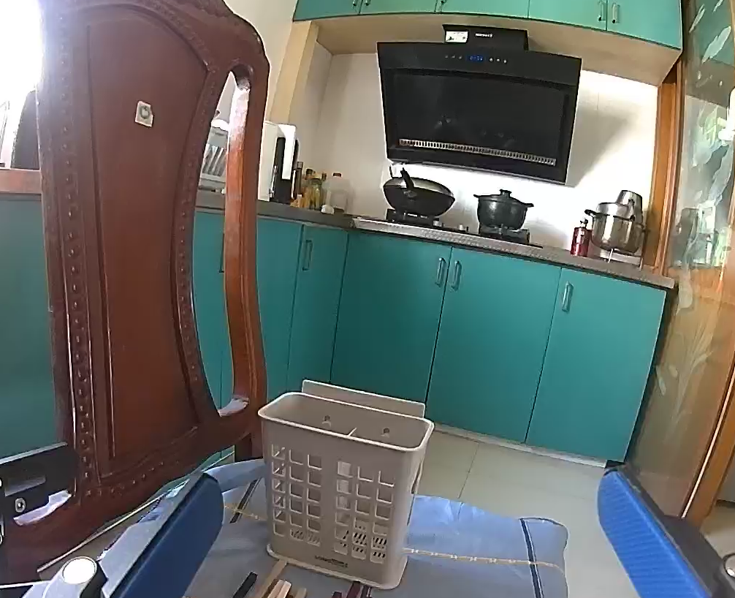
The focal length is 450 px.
pixel 591,322 vs pixel 467,197 nearer camera ... pixel 591,322
viewer distance to pixel 395,28 (feet) ... 6
front-most of pixel 661,384, pixel 369,256 ... pixel 661,384
measured depth of pixel 551,452 (feet) ... 5
estimated depth of pixel 26,407 (feet) ... 2
Euclidean distance pixel 369,256 to pixel 591,322 (feet) ... 3
